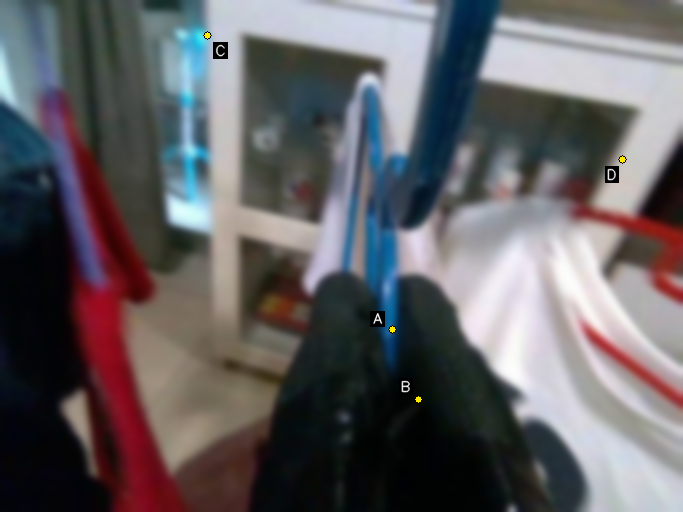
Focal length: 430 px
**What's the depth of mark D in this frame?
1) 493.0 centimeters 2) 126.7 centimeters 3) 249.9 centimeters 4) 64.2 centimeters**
4) 64.2 centimeters

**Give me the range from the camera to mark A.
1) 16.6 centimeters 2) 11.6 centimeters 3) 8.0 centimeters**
3) 8.0 centimeters

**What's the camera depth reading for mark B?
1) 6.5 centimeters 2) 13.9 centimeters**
1) 6.5 centimeters

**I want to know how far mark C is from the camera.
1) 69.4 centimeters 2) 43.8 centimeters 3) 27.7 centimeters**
1) 69.4 centimeters

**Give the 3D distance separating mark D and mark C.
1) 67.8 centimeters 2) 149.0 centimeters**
1) 67.8 centimeters

